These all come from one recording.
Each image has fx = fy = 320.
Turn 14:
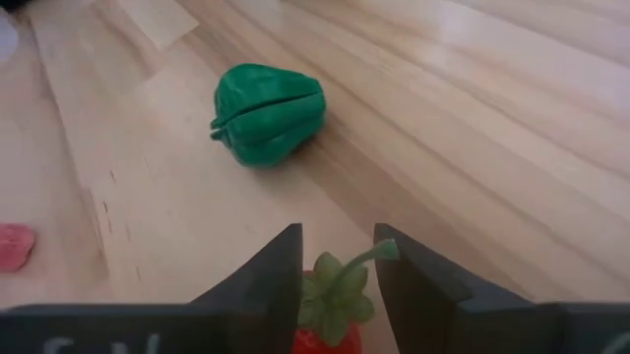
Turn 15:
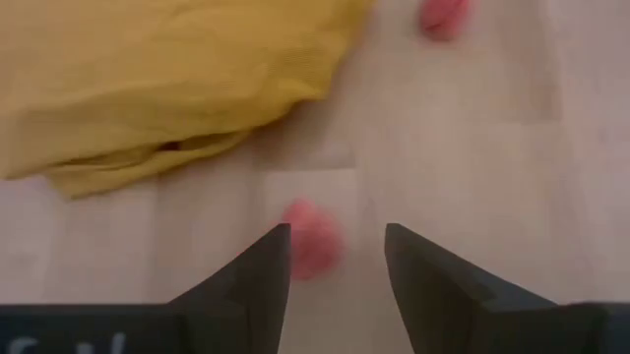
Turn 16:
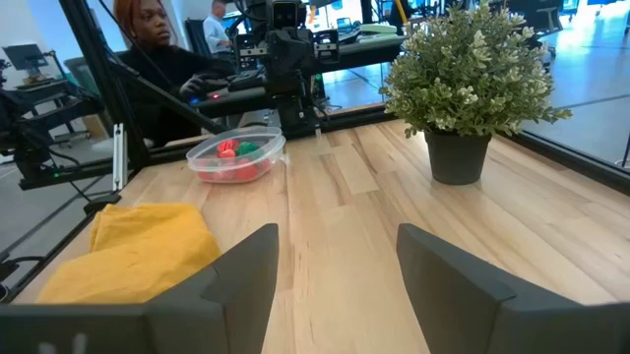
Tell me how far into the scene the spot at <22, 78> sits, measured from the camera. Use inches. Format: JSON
{"estimate_in": 163.7}
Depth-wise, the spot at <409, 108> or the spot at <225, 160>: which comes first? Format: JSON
{"estimate": "spot at <409, 108>"}
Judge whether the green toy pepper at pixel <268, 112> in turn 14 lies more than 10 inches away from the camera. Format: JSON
{"estimate": false}
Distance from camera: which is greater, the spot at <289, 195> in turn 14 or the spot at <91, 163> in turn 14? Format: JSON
{"estimate": "spot at <91, 163> in turn 14"}
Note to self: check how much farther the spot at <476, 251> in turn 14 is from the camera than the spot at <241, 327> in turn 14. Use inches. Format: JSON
{"estimate_in": 3.3}
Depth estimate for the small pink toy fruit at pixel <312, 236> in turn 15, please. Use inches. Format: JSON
{"estimate_in": 4.9}
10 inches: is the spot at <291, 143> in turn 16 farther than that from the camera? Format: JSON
{"estimate": true}
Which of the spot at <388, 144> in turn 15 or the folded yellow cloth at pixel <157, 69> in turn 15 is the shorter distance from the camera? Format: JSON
{"estimate": "folded yellow cloth at pixel <157, 69> in turn 15"}
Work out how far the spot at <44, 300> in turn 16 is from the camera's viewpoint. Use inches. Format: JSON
{"estimate_in": 12.0}
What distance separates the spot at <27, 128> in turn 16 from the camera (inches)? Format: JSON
{"estimate_in": 27.6}
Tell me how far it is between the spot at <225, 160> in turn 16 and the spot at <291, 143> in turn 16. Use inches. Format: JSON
{"estimate_in": 8.3}
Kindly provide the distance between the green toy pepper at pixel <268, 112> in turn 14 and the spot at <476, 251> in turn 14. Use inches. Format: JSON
{"estimate_in": 4.1}
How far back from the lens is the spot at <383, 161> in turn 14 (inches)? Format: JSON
{"estimate_in": 6.1}
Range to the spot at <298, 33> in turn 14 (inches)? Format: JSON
{"estimate_in": 9.1}
